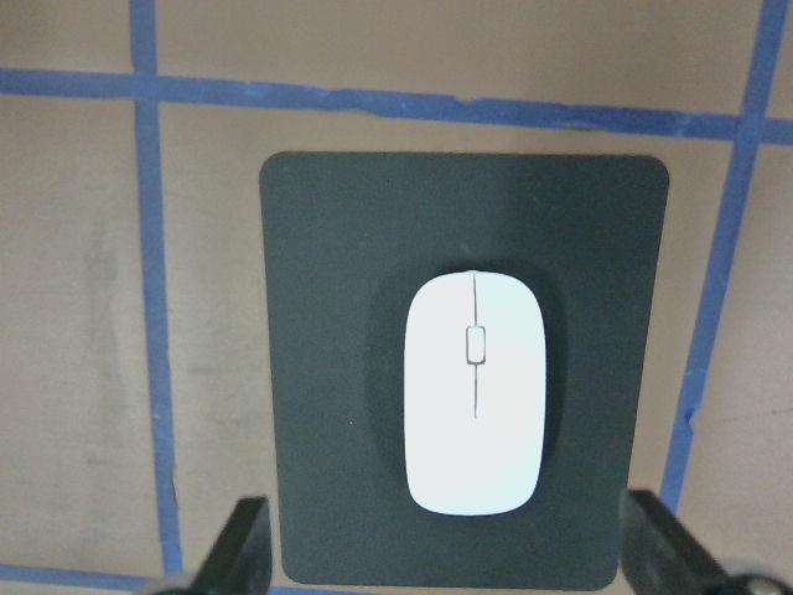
<question>distance from camera to the mouse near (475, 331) in cm?</question>
<answer>~22.7 centimetres</answer>
<question>how far left or right do the fingers have to go to be in line with the mouse
I need it in cm.</question>
<answer>Right by 1.8 centimetres</answer>
